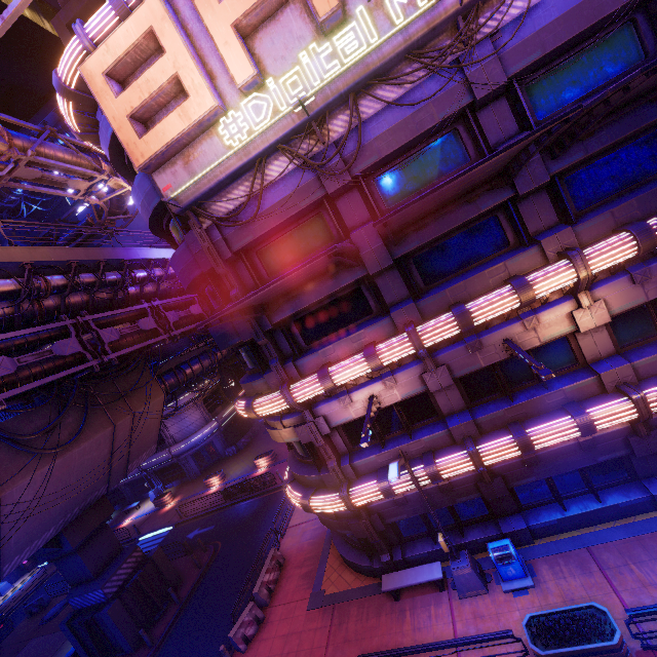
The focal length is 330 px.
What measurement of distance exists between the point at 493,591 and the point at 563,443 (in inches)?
224

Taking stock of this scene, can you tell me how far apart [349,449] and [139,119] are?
13.8 m

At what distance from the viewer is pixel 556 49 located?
29.8 feet

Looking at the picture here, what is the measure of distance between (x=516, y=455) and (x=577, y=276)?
5.98m

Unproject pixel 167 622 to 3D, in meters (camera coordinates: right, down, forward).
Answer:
(-8.85, 16.20, 18.09)

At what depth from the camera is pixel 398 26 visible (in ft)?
27.0

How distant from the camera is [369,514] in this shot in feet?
43.7

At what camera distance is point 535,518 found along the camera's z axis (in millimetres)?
12320

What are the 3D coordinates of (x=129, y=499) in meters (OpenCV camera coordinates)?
(-24.41, 21.01, 40.38)

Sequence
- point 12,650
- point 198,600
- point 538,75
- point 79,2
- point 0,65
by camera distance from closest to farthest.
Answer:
point 538,75 < point 79,2 < point 198,600 < point 12,650 < point 0,65

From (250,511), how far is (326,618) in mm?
13010

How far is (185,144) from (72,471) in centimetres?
1682

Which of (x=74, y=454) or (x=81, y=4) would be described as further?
(x=74, y=454)

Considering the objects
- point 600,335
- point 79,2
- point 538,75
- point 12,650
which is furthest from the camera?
point 12,650

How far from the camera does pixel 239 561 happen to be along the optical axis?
66.4 ft

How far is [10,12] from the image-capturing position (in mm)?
9883

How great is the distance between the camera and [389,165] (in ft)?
32.3

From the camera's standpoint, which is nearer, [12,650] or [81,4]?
[81,4]

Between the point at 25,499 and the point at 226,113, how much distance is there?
18.0 m

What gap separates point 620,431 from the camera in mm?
10859

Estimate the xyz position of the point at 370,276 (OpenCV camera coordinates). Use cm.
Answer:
(150, -188, 1188)

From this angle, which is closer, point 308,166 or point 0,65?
point 308,166

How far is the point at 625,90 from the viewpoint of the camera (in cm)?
622
